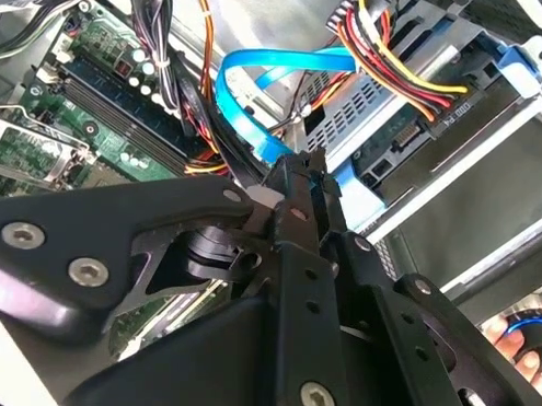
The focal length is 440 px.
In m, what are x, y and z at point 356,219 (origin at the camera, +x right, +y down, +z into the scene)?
(0.038, 0.007, 0.192)

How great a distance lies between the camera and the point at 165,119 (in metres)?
0.309

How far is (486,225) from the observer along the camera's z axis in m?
0.234

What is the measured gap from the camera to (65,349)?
0.065 meters

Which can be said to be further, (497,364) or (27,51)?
(27,51)

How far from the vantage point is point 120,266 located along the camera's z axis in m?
0.073

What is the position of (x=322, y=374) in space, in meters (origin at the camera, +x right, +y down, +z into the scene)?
(0.008, 0.027, 0.067)

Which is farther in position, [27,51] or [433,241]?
[27,51]

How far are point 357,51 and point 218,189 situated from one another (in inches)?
3.65

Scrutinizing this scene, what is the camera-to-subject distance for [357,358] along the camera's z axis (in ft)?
0.276

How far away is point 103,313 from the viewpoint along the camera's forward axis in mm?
66

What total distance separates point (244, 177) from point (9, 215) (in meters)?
0.192

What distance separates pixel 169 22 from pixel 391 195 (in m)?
0.141

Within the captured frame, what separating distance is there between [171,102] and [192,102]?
1.4 centimetres

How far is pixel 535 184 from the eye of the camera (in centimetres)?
21.7

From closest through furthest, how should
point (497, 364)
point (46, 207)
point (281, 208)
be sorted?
point (46, 207) < point (497, 364) < point (281, 208)

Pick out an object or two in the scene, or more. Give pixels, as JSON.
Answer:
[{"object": "blue cable", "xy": [244, 125]}]

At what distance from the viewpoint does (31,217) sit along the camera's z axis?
2.89 inches
